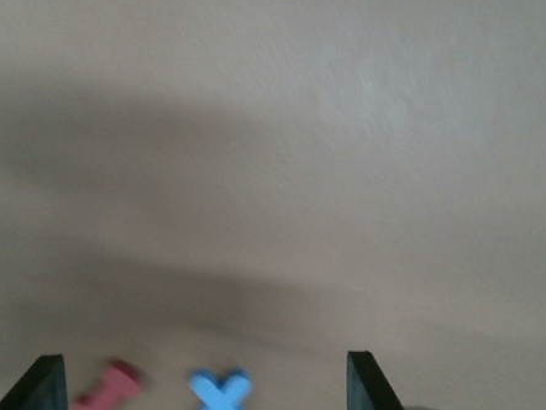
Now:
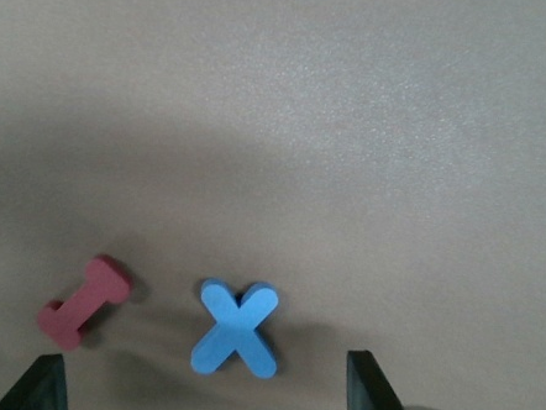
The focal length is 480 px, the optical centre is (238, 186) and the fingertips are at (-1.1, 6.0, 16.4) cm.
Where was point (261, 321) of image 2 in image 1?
[239, 402]
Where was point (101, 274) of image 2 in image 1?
[116, 379]
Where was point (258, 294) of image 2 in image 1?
[236, 383]
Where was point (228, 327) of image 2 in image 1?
[214, 407]
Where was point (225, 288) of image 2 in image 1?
[210, 379]
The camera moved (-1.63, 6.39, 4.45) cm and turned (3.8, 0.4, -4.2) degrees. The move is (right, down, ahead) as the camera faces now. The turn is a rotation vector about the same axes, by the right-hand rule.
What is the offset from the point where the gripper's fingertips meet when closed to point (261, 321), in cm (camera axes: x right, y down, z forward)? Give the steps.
Same point in image 1: (239, 402)
Lens distortion: small
With the camera's turn undone = (239, 402) rotated by (-3.8, -0.4, 4.2) degrees = (218, 441)
Disparity in y = 441 − 321 = 120 px
Pixels from centre = 441 − 186 = 255 px
Depth = (focal length × move down − pixels from centre × move ahead) ÷ disparity = (480 × 6.39 − 255 × 4.45) ÷ 120 = (3067.2 − 1134.75) ÷ 120 = 1932.45 ÷ 120 = 16.1 cm
Right of the camera = (x − centre x) × depth ÷ focal length = (261 − 238) × 16.1 ÷ 480 = 0.8 cm
Down from the camera = (y − centre y) × depth ÷ focal length = (321 − 186) × 16.1 ÷ 480 = 4.5 cm
Offset = (right, down, depth) − fingertips = (0.8, 4.5, 16.1) − (-1.1, 6.0, 16.4) = (1.9, -1.5, -0.3) cm
Is that point where the fingertips would close? maybe
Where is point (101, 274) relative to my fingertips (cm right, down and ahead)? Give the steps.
Same point in image 1: (116, 379)
Lens distortion: small
With the camera's turn undone = (116, 379) rotated by (-3.8, -0.4, 4.2) degrees = (93, 407)
Disparity in y = 407 − 274 = 133 px
Pixels from centre = 407 − 186 = 221 px
Depth = (focal length × move down − pixels from centre × move ahead) ÷ disparity = (480 × 6.39 − 221 × 4.45) ÷ 133 = (3067.2 − 983.45) ÷ 133 = 2083.75 ÷ 133 = 15.7 cm
Right of the camera = (x − centre x) × depth ÷ focal length = (101 − 238) × 15.7 ÷ 480 = -4.5 cm
Down from the camera = (y − centre y) × depth ÷ focal length = (274 − 186) × 15.7 ÷ 480 = 2.9 cm
Offset = (right, down, depth) − fingertips = (-4.5, 2.9, 15.7) − (-1.1, 6.0, 16.4) = (-3.4, -3.1, -0.7) cm
Is that point where the fingertips would close? no
